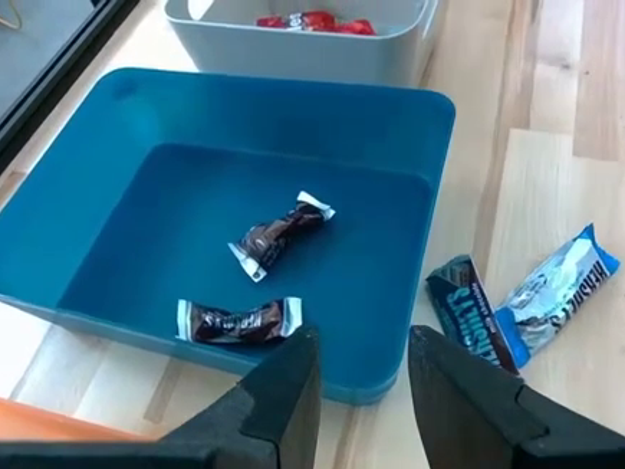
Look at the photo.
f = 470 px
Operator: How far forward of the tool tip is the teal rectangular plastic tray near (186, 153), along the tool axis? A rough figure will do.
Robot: 29 cm
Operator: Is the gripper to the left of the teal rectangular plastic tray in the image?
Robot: Nope
